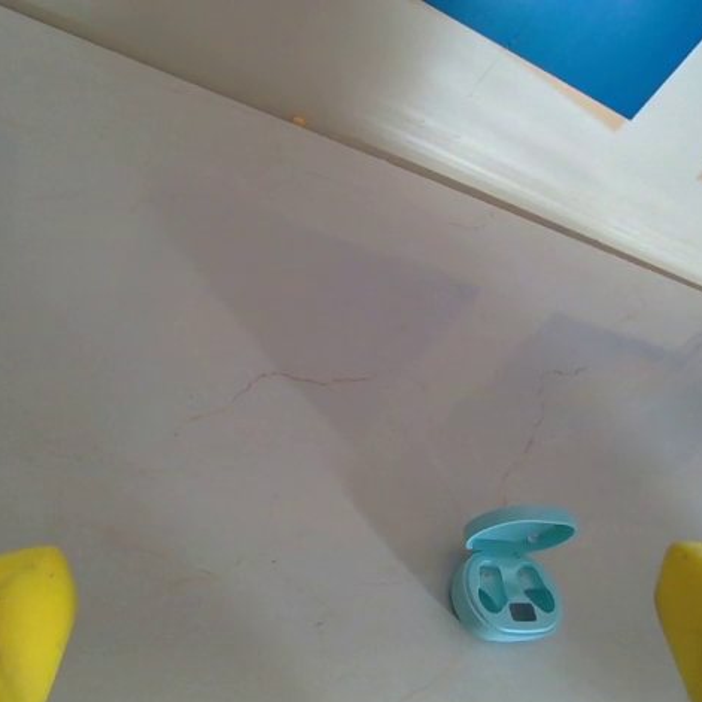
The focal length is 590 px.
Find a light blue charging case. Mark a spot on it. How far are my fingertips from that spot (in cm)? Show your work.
Where the fingertips would meet: pixel (363, 574), depth: about 9.4 cm
Light blue charging case: pixel (504, 595), depth: about 27.6 cm
Forward = object depth - fingertip depth = 27.6 - 9.4 = 18.2 cm
Right of the fingertips: about 7.0 cm
Down from the fingertips: about 7.8 cm
Distance = sqrt(forward^2 + right^2 + down^2) = sqrt(18.2^2 + 7.0^2 + 7.8^2) = 21.0 cm
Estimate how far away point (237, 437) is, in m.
0.283
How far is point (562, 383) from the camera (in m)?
0.457
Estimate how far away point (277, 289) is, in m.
0.365
